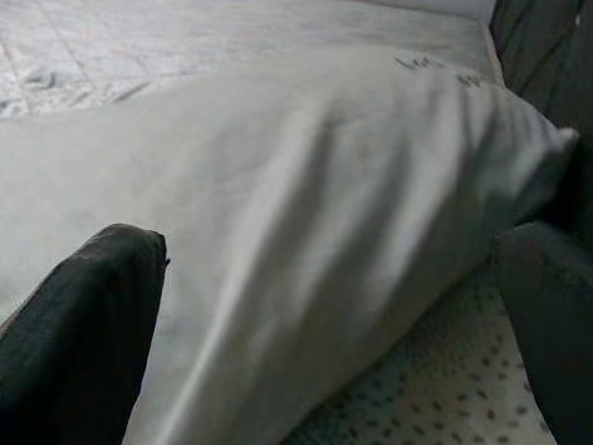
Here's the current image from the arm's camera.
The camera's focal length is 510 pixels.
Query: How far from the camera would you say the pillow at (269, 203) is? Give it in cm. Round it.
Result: 28 centimetres
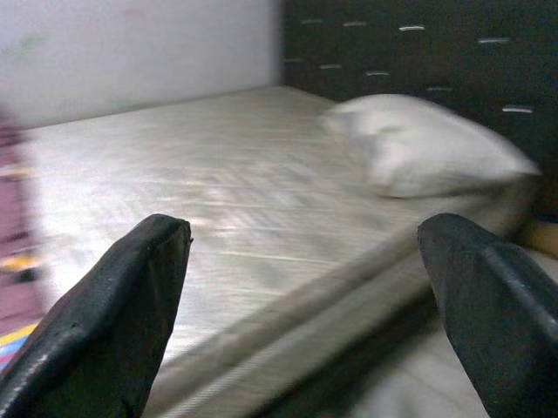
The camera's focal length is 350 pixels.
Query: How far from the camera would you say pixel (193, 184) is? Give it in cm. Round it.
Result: 97 centimetres
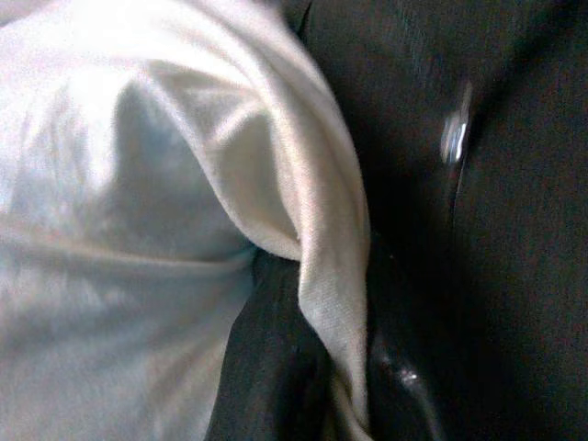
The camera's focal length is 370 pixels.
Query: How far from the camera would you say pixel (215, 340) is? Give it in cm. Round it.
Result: 8 centimetres
